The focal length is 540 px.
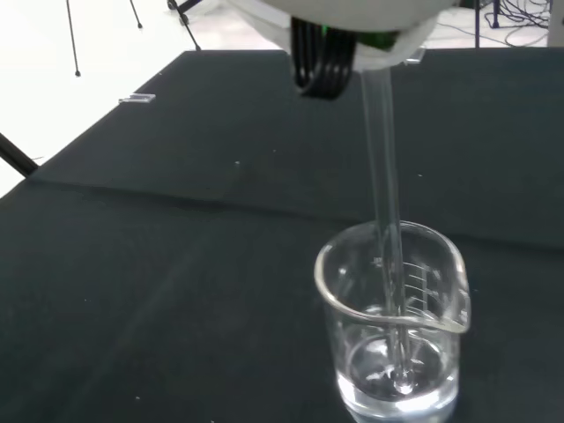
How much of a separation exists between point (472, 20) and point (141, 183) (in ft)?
8.142

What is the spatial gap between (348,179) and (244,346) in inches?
7.62

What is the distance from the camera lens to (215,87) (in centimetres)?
68.5

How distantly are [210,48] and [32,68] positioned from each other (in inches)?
41.15

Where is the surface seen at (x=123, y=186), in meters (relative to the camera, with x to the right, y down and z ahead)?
(-0.159, -0.026, 0.533)

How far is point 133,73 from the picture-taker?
108.31 inches

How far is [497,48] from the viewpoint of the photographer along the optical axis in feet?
2.080

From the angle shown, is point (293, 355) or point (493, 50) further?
point (493, 50)

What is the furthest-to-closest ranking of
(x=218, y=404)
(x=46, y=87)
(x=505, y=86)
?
(x=46, y=87) → (x=505, y=86) → (x=218, y=404)

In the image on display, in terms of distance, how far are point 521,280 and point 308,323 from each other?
14.3 cm

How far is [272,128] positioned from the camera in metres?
0.578

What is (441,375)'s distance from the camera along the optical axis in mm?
280

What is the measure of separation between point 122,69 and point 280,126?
2483mm

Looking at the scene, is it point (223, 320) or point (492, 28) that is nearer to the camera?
point (223, 320)

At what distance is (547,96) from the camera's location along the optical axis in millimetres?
534

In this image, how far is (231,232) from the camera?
449 millimetres

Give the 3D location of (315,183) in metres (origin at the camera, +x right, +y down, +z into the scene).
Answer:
(0.028, -0.026, 0.483)

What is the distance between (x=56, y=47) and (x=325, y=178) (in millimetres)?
3265

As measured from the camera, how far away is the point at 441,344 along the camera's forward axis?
0.274 m

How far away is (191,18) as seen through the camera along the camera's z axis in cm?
328.4

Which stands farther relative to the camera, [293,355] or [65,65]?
[65,65]

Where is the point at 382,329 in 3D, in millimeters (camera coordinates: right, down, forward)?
(45, 54, 248)

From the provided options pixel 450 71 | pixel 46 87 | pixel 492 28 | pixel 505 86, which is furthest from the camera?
pixel 46 87
